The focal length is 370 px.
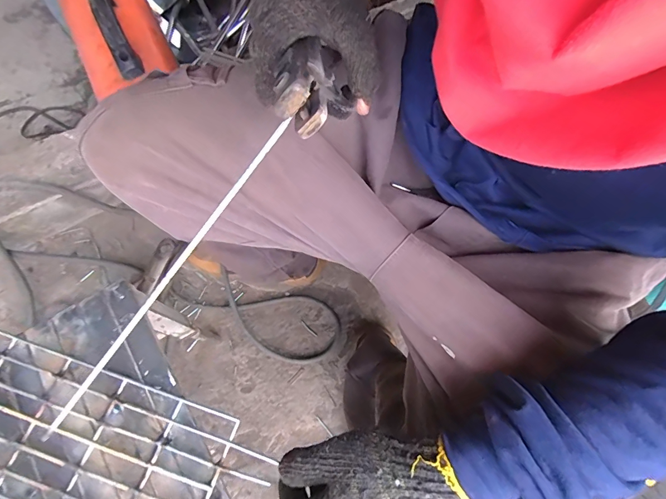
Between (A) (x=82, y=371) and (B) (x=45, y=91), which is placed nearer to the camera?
(A) (x=82, y=371)

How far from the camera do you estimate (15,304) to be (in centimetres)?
74.7

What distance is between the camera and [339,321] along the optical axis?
29.77 inches

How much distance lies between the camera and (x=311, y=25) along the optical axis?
275 millimetres

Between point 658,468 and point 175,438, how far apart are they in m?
0.341

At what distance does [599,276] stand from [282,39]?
329 millimetres

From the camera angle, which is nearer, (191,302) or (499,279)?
(499,279)

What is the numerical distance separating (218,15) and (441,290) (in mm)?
1465

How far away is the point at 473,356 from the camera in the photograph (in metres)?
0.291

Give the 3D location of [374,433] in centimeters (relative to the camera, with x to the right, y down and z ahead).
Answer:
(3.0, 13.2, 26.8)

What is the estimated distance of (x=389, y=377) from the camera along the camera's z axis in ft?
1.683

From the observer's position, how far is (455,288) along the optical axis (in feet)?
1.009

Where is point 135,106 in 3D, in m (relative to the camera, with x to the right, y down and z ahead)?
(-0.171, -0.124, 0.324)

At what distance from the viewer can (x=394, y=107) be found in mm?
356

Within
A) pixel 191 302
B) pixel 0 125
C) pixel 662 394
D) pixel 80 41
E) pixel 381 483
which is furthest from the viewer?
pixel 0 125

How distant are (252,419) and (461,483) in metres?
0.545

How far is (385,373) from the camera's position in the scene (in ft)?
1.751

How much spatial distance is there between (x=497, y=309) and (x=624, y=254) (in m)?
0.142

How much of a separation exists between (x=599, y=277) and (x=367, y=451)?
0.252 meters

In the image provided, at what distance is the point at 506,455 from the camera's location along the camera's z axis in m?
0.214

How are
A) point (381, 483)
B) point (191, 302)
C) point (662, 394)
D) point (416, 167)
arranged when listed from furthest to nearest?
point (191, 302)
point (416, 167)
point (381, 483)
point (662, 394)

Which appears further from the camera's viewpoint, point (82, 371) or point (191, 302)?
point (191, 302)

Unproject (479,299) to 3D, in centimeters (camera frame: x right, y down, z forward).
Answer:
(11.8, 4.0, 30.2)
